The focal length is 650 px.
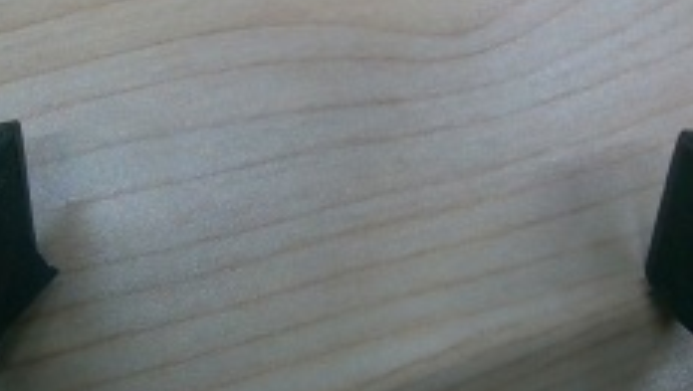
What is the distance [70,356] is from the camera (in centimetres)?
9.5

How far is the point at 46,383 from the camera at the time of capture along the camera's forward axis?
3.68 inches

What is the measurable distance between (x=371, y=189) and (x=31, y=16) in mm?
70

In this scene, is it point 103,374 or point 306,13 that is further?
point 306,13

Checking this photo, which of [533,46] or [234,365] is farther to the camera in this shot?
[533,46]

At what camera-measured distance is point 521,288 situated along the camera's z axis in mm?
104

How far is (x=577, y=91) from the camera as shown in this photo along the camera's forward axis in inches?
4.57

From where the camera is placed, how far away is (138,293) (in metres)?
0.099

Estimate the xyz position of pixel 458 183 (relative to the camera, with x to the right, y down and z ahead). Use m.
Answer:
(0.018, -0.002, 0.109)

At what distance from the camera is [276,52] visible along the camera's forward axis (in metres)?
0.114

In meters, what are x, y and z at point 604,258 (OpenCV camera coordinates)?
(0.040, 0.009, 0.107)

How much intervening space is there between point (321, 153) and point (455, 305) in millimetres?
32

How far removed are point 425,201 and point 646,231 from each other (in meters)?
0.035

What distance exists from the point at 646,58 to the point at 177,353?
0.095 meters

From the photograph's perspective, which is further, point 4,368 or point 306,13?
point 306,13

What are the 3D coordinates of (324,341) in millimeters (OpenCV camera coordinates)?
(-4, 21, 99)

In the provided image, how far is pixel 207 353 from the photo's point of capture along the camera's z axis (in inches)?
3.81

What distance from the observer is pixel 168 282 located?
99 mm

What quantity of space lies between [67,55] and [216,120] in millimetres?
30

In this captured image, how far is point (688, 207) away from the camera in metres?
0.080

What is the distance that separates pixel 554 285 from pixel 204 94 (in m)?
0.064
